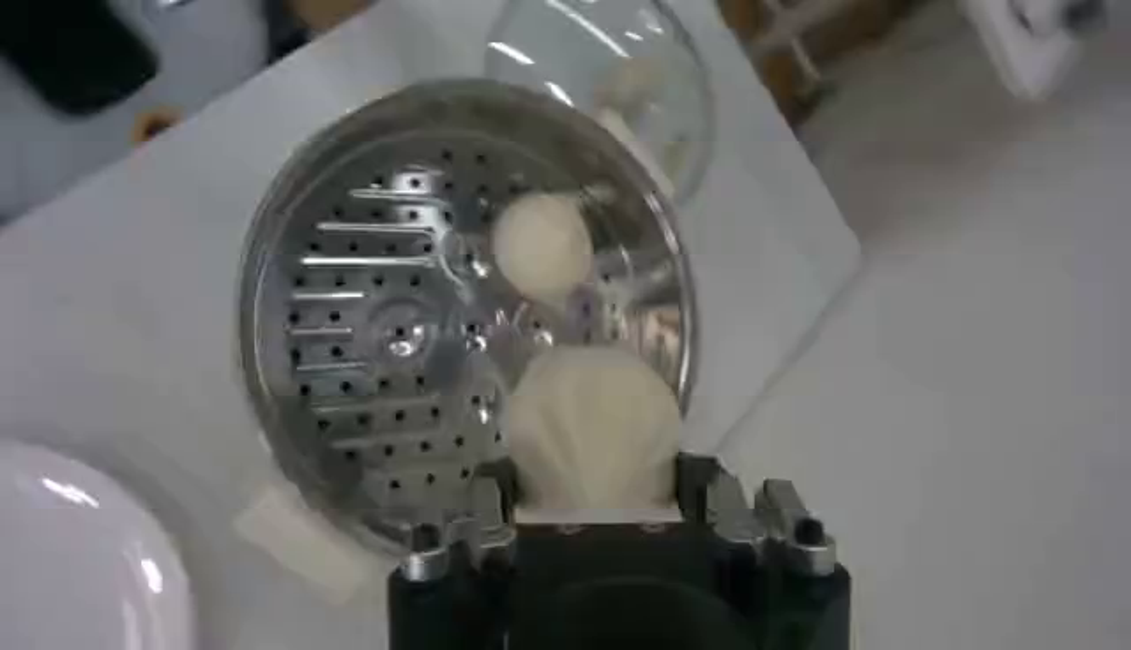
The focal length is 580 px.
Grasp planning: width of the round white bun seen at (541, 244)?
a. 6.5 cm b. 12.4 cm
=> a
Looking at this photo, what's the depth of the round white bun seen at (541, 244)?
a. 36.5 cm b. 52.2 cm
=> a
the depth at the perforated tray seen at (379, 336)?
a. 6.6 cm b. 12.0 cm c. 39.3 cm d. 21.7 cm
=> c
